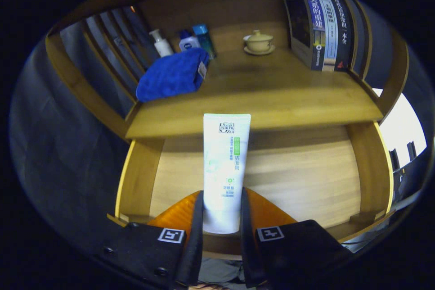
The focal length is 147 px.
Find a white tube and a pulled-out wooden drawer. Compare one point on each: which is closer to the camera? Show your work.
White tube: at (224, 169), depth ≈ 11.8 cm
Pulled-out wooden drawer: at (290, 181), depth ≈ 26.2 cm
Depths: 11.8 < 26.2
Closer to the camera: white tube
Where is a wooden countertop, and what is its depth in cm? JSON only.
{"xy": [264, 96], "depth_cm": 26.4}
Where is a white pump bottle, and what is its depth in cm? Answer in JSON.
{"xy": [162, 43], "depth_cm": 36.4}
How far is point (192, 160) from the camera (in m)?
0.34
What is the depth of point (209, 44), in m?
0.37
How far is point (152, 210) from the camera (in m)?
0.29
